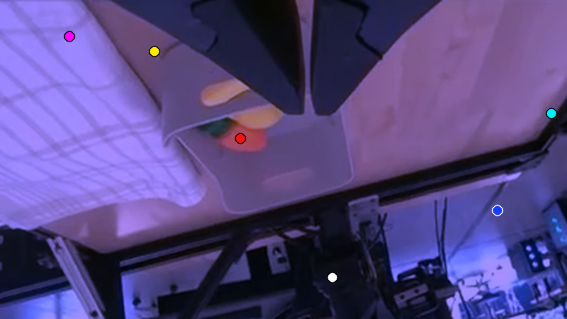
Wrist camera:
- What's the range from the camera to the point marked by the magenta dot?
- Approximately 34.0 cm
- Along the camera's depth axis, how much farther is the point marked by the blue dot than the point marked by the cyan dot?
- Approximately 370.5 cm
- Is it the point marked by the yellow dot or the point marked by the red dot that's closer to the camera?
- The point marked by the yellow dot
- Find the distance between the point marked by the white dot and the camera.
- Approximately 70.0 cm
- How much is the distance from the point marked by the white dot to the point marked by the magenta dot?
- Approximately 49.2 cm
